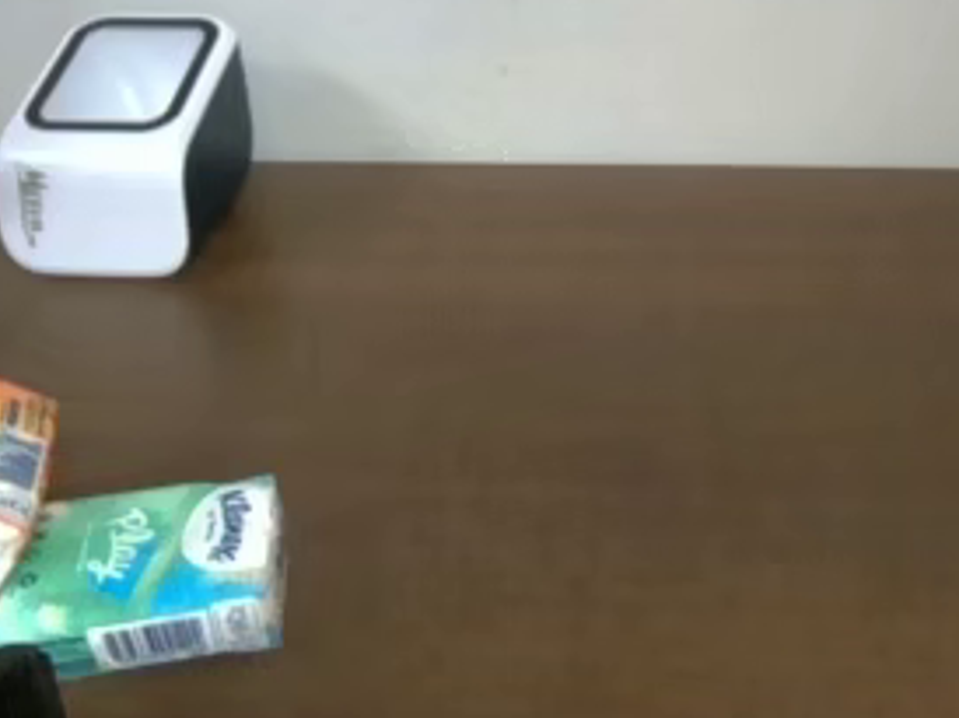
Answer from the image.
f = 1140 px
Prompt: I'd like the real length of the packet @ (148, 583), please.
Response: I'd guess 75 mm.

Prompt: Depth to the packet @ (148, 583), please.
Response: About 313 mm from the camera.

